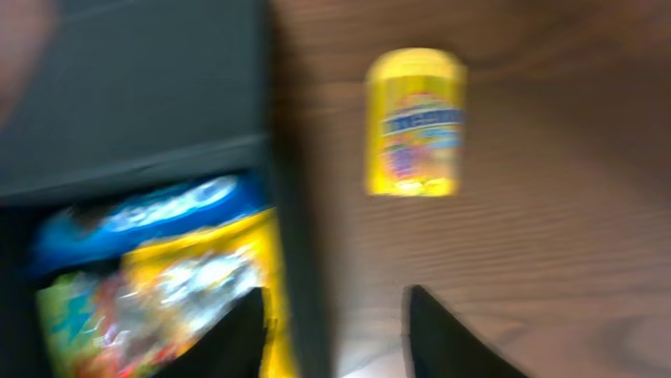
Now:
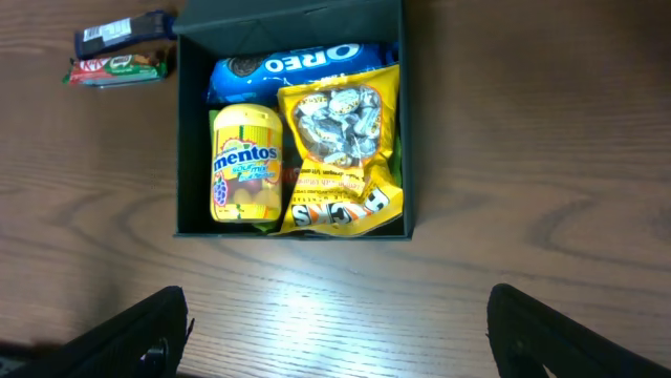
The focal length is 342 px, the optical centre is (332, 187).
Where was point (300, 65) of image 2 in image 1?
[155, 218]
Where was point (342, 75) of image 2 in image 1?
[206, 228]
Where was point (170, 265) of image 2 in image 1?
out of view
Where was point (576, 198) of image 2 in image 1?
[508, 329]
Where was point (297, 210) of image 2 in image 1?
out of view
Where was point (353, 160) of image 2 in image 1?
hidden
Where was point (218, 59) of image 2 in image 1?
[51, 211]
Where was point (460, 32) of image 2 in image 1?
[352, 142]
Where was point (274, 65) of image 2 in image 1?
[122, 221]
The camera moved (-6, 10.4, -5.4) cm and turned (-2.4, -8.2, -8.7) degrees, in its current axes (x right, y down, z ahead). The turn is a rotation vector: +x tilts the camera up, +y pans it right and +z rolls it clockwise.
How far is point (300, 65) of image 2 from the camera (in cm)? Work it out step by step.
In image 1: (155, 218)
Lens distortion: small
Corrected for the turn = (155, 218) rotated by (2.4, 8.2, 8.7) degrees = (212, 180)
Shift in y = 180 - 65 = 115 px
Pixels from centre = 180 - 187 = -7 px
Depth = (focal length * move down - pixels from centre * move ahead) / shift = (342 * 10.4 - (-7) * (-5.4)) / 115 = (3556.8 - 37.8) / 115 = 3519 / 115 = 30.6 cm
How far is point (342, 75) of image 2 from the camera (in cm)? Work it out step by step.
In image 1: (206, 228)
Lens distortion: small
Corrected for the turn = (206, 228) rotated by (2.4, 8.2, 8.7) degrees = (256, 197)
Shift in y = 197 - 75 = 122 px
Pixels from centre = 197 - 187 = 10 px
Depth = (focal length * move down - pixels from centre * move ahead) / shift = (342 * 10.4 - 10 * (-5.4)) / 122 = (3556.8 - (-54)) / 122 = 3610.8 / 122 = 29.6 cm
